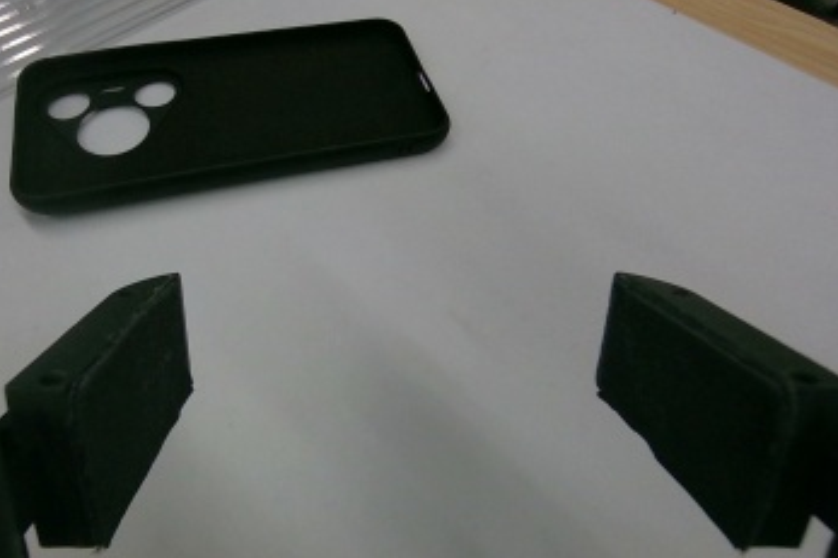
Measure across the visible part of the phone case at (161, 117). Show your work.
Real size ~ 17.3 cm
Edges: (12, 142), (427, 73)
Size in the image = sqrt((427 - 12)**2 + (142 - 73)**2) = 421 px
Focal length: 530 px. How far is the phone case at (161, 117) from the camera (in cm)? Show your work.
Depth = focal length * real size / size in the image = 530 * 17.3 / 421 = 21.8 cm
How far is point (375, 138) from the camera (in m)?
0.206
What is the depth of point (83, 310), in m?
0.174
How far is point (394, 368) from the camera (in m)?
0.166
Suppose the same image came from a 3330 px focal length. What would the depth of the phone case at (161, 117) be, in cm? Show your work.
Depth = focal length * real size / size in the image = 3330 * 17.3 / 421 = 136.8 cm
